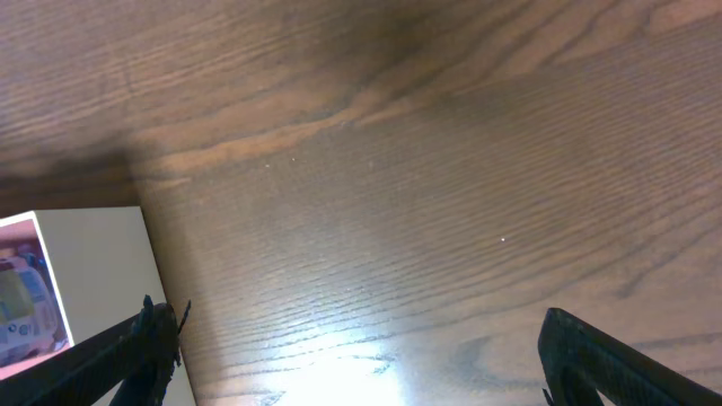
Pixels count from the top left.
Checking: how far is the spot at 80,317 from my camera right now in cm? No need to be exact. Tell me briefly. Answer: Around 21 cm.
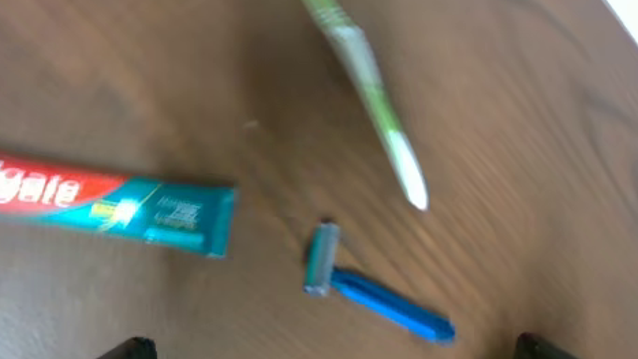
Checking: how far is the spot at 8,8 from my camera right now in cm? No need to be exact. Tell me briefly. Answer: Around 20 cm.
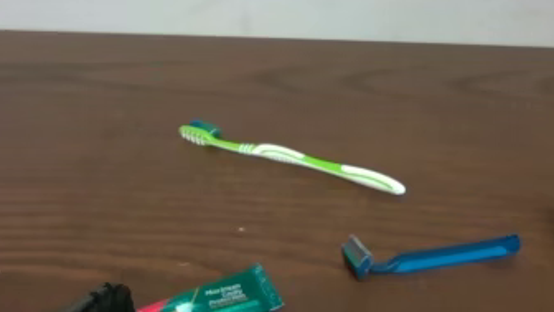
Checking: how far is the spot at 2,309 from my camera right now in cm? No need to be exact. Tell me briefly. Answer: Around 32 cm.
